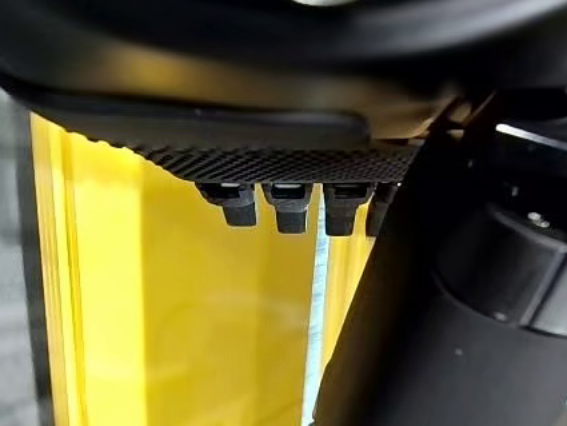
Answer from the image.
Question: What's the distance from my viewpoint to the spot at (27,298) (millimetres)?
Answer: The camera is 573 millimetres from the spot at (27,298).

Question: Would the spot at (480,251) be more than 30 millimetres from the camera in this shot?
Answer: Yes.

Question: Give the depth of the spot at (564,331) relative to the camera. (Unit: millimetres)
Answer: That's 60 millimetres.

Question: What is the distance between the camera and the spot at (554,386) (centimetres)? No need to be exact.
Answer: It's about 6 centimetres away.

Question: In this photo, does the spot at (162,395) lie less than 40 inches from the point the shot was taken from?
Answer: Yes.

